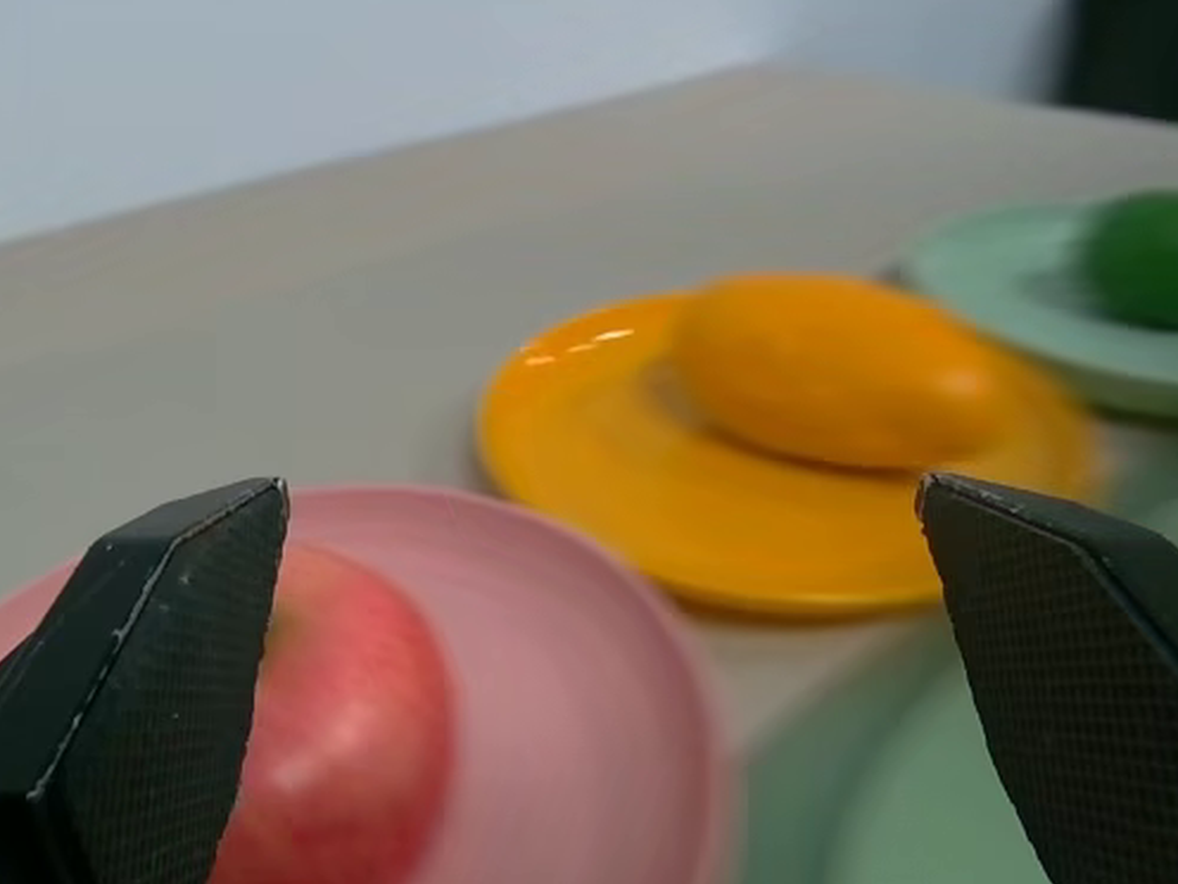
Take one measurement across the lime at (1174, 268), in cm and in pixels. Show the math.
Physical size ≈ 5.2 cm
Opposite edges: (1174, 193), (1174, 329)
Apparent size = 329 − 193 = 136 px
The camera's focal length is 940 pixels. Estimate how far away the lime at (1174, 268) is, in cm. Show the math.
Depth = focal length × physical size ÷ apparent size = 940 × 5.2 ÷ 136 = 35.9 cm
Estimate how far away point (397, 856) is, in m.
0.176
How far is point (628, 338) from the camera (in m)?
0.373
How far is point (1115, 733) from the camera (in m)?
0.067
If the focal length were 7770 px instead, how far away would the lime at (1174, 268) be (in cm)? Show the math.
Depth = focal length × physical size ÷ apparent size = 7770 × 5.2 ÷ 136 = 297.1 cm
